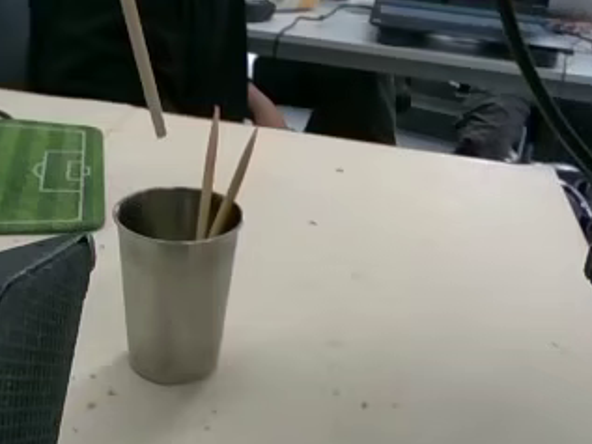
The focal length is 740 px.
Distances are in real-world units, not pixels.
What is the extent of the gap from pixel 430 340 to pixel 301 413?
0.341 feet

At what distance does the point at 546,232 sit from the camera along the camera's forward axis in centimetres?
58.1

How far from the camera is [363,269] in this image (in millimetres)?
494

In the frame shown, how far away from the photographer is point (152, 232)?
0.38m

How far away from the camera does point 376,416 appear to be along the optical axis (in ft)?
1.19

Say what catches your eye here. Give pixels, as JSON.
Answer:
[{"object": "wooden skewer", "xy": [129, 4]}]

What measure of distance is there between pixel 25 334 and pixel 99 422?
10.98 inches

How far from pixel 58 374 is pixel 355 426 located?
28.3cm

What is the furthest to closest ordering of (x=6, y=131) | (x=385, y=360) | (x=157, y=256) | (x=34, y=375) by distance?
(x=6, y=131) > (x=385, y=360) > (x=157, y=256) > (x=34, y=375)

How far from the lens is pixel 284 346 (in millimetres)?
406

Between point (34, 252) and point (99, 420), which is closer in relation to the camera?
point (34, 252)

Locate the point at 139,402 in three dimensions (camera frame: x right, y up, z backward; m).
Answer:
(-0.077, -0.088, -0.353)

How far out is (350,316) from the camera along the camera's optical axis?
17.31 inches

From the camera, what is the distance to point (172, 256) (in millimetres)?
334

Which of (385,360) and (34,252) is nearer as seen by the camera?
(34,252)

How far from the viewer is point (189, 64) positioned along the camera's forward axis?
0.89 meters

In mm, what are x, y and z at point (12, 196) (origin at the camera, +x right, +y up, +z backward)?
(-209, 18, -531)

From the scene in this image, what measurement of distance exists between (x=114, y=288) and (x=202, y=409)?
0.12 meters
